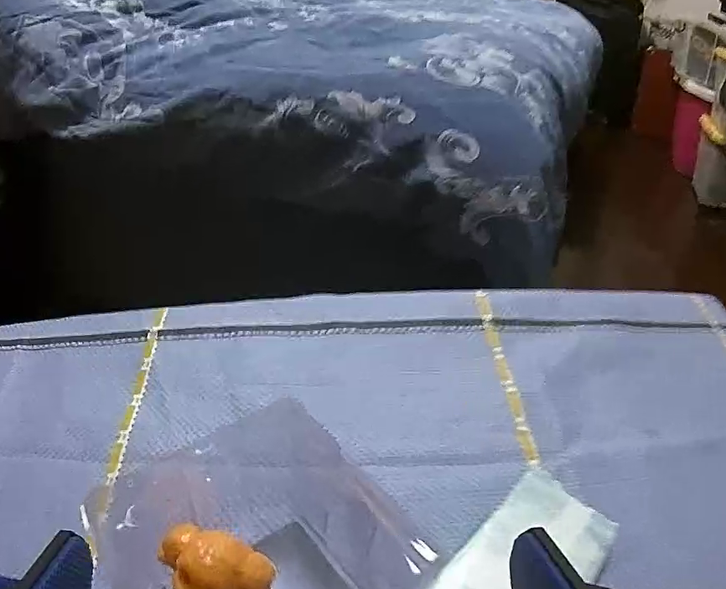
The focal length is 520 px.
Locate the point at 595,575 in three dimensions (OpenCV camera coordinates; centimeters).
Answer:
(7.8, 8.5, 13.4)

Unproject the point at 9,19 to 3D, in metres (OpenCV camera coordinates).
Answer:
(-0.407, -0.368, 0.456)

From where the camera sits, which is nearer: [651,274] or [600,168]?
[651,274]

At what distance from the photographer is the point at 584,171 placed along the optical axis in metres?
1.82

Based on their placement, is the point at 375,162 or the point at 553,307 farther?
the point at 375,162

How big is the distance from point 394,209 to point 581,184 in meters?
1.58

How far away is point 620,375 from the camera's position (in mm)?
220

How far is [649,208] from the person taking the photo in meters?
1.64

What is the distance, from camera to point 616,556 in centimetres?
14.7

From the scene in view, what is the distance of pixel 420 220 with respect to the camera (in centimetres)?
37.9

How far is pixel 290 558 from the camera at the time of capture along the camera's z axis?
0.475 feet

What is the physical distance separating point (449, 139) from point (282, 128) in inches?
5.15

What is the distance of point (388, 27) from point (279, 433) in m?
0.50

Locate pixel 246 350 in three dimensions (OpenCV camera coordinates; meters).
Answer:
(-0.051, 0.024, 0.221)

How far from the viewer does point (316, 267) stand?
43.4 cm

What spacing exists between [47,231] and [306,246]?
1.235 ft

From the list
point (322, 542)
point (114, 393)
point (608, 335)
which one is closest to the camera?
point (322, 542)

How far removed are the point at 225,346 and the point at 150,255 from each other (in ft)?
1.10

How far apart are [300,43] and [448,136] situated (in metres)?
0.22

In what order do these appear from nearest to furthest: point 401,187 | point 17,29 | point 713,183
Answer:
point 401,187 < point 17,29 < point 713,183

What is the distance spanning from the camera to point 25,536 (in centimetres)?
13.8

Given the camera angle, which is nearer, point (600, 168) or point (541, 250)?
point (541, 250)

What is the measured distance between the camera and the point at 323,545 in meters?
0.15
